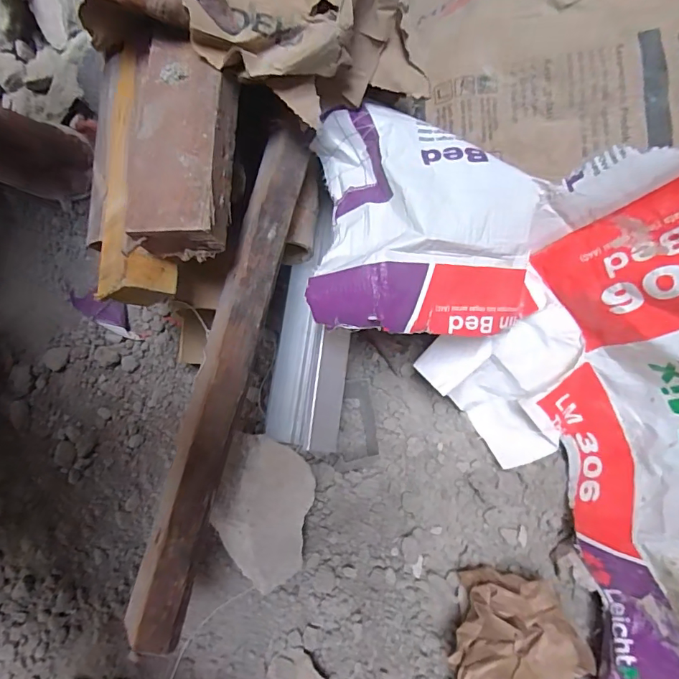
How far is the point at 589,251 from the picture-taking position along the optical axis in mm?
365

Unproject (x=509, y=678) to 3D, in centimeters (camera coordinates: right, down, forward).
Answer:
(13.9, 27.7, 36.6)

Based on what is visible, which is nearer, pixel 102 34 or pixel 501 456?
pixel 102 34

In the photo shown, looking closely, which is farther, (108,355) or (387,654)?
(108,355)

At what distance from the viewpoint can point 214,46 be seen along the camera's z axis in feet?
0.977

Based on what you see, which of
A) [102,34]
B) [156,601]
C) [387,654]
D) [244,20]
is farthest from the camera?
[387,654]

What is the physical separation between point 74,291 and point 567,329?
0.517 m

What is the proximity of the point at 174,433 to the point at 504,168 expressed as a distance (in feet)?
1.255

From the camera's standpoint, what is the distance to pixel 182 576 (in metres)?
0.281

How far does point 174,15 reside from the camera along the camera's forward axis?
0.287 metres

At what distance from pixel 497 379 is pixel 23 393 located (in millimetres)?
486

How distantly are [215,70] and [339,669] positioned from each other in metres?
0.471

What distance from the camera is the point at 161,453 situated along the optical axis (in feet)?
1.433

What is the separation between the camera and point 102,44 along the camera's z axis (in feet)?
1.239

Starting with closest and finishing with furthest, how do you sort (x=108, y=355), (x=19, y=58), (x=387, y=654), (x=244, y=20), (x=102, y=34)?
(x=244, y=20) → (x=102, y=34) → (x=387, y=654) → (x=108, y=355) → (x=19, y=58)

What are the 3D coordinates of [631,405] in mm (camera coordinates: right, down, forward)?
(254, 57, 390)

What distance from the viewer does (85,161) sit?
55.4cm

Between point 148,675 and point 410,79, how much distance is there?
1.653ft

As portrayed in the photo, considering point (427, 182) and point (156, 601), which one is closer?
point (156, 601)

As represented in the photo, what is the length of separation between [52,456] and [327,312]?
1.065 feet

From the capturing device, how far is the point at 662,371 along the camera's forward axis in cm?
35.6

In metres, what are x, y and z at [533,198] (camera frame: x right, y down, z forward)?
(0.153, -0.111, 0.352)

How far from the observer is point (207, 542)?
1.308 feet
